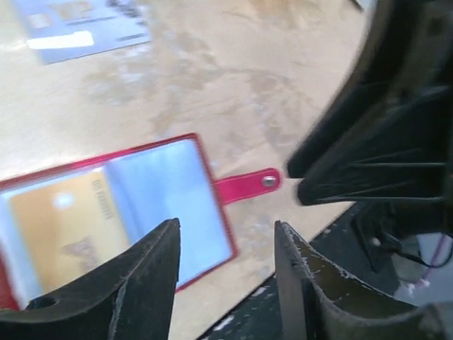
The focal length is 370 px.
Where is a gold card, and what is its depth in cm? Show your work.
Position in the image: (68, 219)
Edge pixels: (27, 245), (116, 209)
Size in pixels = √((116 - 27)² + (245 - 209)²) = 96 px
Real size ≈ 5.1 cm
Distance = focal length × real size / size in pixels = 370 × 5.1 / 96 = 19.7 cm
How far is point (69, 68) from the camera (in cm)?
23.4
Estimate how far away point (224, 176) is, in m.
0.306
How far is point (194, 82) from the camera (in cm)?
30.3
